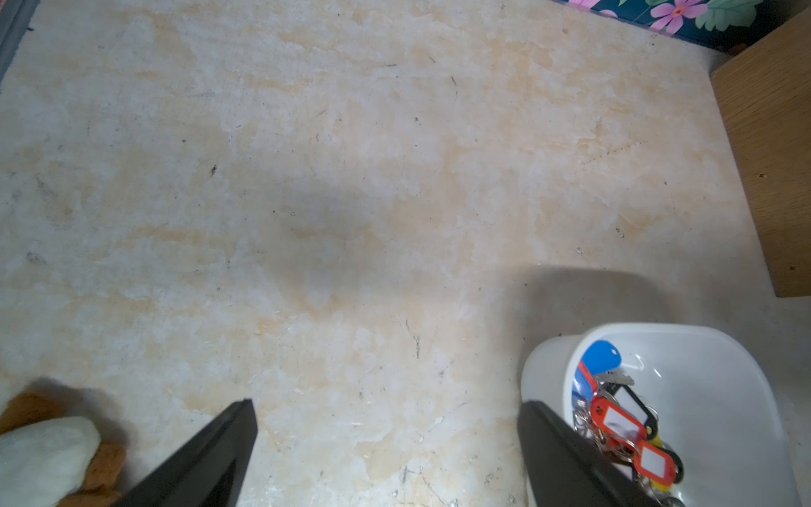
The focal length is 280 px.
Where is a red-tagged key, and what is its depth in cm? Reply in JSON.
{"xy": [654, 465], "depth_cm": 20.6}
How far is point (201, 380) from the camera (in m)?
0.198
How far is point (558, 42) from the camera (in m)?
0.330
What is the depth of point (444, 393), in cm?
22.3
